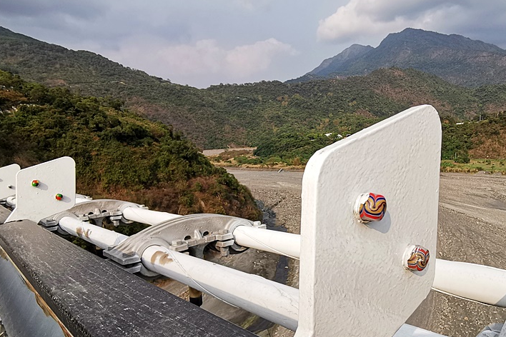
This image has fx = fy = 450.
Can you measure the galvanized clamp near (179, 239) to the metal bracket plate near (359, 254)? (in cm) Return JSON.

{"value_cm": 106.0}

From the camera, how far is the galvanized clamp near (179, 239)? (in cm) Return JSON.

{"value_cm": 144.9}

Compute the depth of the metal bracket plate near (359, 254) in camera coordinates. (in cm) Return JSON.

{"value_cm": 49.9}

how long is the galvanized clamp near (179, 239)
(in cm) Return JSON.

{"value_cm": 50.8}

